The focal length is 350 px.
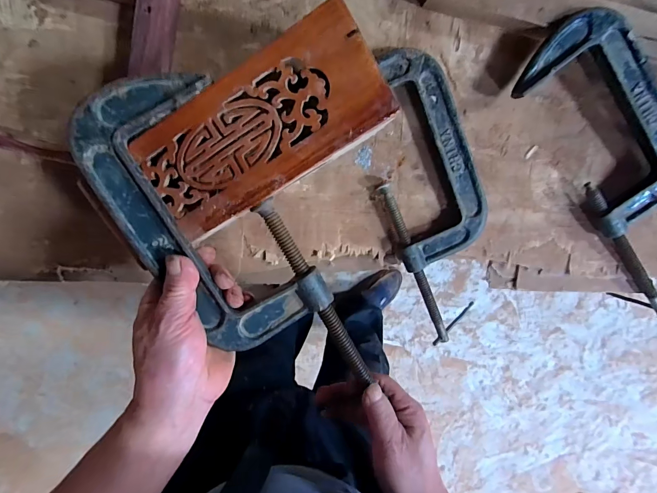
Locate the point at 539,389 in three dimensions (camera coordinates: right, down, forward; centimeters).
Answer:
(78.9, 53.5, 132.0)

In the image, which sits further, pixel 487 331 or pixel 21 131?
pixel 487 331

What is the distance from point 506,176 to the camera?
16.86 inches

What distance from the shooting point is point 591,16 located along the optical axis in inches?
14.16

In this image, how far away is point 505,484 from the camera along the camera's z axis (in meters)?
1.40

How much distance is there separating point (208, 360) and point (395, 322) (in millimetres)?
1032

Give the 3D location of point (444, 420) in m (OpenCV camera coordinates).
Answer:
(0.436, 0.654, 1.330)

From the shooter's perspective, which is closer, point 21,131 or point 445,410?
point 21,131

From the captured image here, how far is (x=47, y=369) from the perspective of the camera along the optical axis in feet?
4.16

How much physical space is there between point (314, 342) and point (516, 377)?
76.9 cm

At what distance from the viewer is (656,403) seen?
136.2cm

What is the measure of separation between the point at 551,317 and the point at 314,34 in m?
1.37

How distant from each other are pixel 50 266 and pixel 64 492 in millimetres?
282

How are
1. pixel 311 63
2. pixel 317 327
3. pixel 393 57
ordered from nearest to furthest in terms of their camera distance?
pixel 311 63 → pixel 393 57 → pixel 317 327

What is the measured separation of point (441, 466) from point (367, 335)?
760 mm

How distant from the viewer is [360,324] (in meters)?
1.01

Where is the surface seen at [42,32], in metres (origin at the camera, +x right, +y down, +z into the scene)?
(-0.317, -0.236, 0.396)

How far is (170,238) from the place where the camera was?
11.68 inches

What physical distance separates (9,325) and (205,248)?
1.33m

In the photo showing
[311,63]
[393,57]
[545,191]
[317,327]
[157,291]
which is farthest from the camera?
[317,327]

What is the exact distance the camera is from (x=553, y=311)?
1270mm

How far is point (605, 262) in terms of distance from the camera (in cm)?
45.4

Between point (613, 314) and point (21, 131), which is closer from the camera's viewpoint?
point (21, 131)
